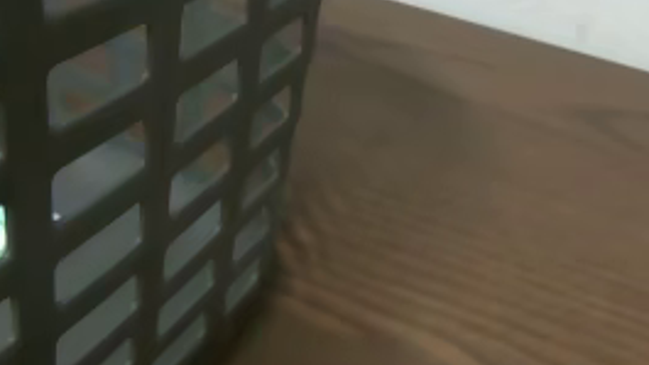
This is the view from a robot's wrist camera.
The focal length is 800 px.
[request] What's the depth to pixel (307, 329)? [cm] No need to be exact.
[reply] about 34 cm
[request] Is pixel (251, 175) more remote from the camera than pixel (312, 268)? (Y/N)
[reply] N
[request] depth of pixel (500, 302)
[cm] No need to be exact.
[reply] about 36 cm
[request] What's the distance to pixel (241, 295) from the camera position? [cm] No need to be exact.
[reply] about 30 cm
[request] what depth is pixel (400, 1) at
[cm] No need to be exact.
[reply] about 64 cm
